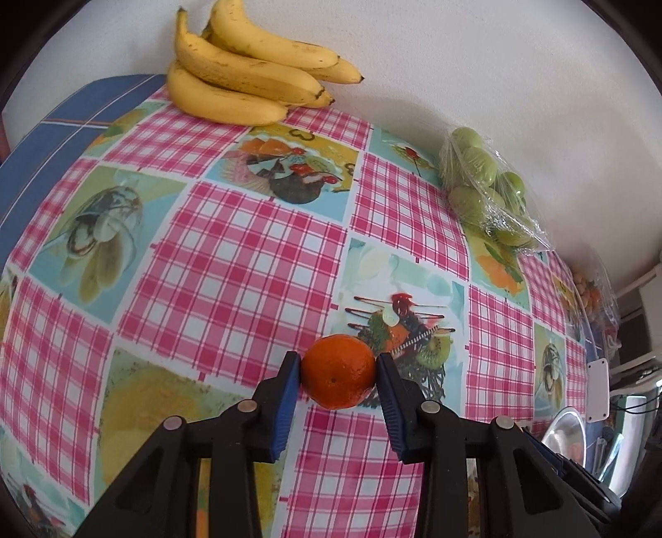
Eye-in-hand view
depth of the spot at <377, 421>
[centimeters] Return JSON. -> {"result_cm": 14.3}
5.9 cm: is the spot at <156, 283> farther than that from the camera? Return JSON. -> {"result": true}
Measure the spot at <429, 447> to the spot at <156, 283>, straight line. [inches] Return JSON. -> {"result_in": 6.4}
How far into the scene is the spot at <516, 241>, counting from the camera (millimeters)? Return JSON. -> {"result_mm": 256}
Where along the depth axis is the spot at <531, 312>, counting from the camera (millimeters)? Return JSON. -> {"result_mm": 245}
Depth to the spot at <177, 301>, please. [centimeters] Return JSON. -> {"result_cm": 13.0}
